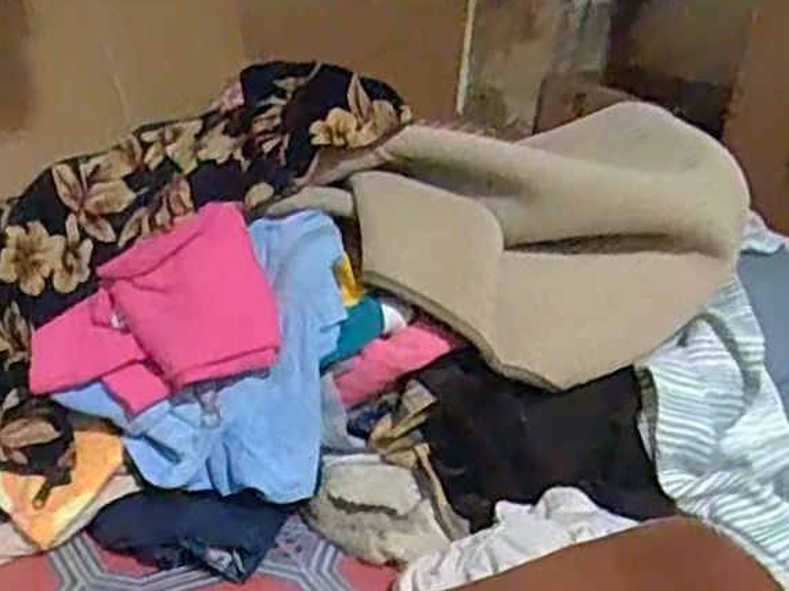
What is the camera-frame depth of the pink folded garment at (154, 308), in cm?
81.3
